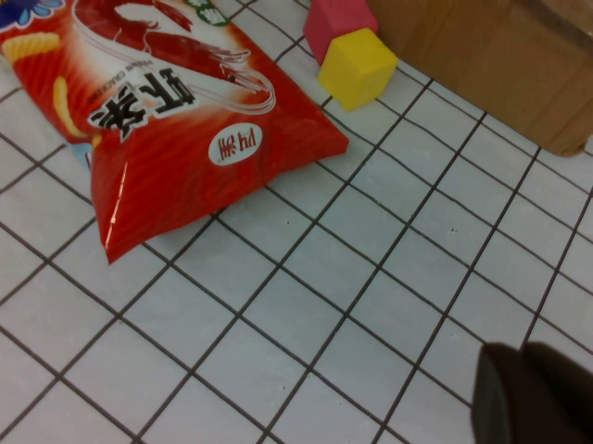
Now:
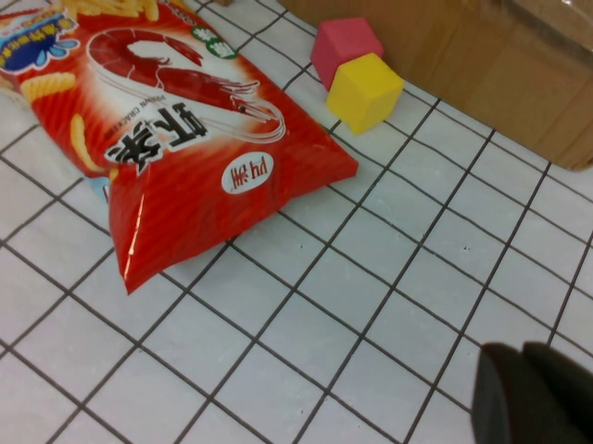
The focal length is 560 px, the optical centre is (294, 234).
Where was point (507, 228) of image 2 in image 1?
[494, 212]
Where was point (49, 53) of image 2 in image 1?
[33, 12]
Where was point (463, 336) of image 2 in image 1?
[447, 317]
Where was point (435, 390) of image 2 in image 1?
[418, 370]
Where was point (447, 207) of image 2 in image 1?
[436, 188]
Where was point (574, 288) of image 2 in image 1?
[559, 273]
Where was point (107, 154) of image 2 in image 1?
[91, 119]
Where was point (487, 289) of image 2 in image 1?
[473, 271]
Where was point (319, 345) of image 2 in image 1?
[303, 322]
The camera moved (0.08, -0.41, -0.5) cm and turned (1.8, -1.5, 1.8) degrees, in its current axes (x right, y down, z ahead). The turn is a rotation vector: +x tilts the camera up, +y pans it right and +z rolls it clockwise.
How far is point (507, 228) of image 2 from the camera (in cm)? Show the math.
Match in image 1: (494, 212)
Lens distortion: small
With the camera's turn undone = (494, 212) rotated by (-1.8, 1.5, -1.8) degrees = (510, 223)
Parallax in y = 223 - 228 = -5 px, too small to triangulate
Estimated depth ≈ 37.9 cm
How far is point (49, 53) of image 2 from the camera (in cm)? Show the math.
Match in image 1: (33, 12)
Lens distortion: small
With the camera's turn undone = (33, 12) rotated by (-1.8, 1.5, -1.8) degrees = (47, 42)
Parallax in y = 42 - 53 = -11 px
Pixels from centre = 42 - 234 = -192 px
Depth = (focal length * move down - pixels from centre * move ahead) / parallax = (560 * (-0.41) - (-192) * (-0.5)) / (-11) = (-229.6 - 96) / (-11) = -325.6 / (-11) = 29.6 cm
